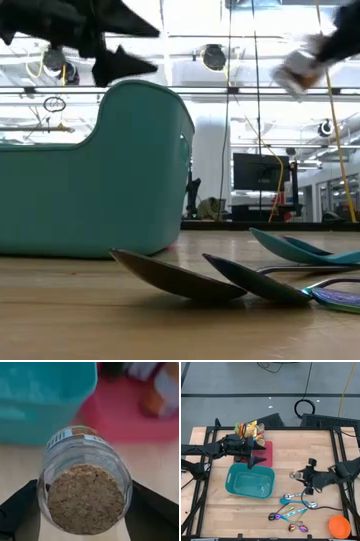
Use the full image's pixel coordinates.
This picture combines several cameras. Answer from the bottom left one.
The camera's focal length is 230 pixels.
How far back from the lens is the spot at (75, 478)?
=> ~83 mm
depth of the cork lid at (84, 494)
=> ~85 mm
For this image, determine the depth of the spot at (95, 408).
=> ~323 mm
Compute the depth of the spot at (139, 466) in camera coordinates.
=> ~367 mm
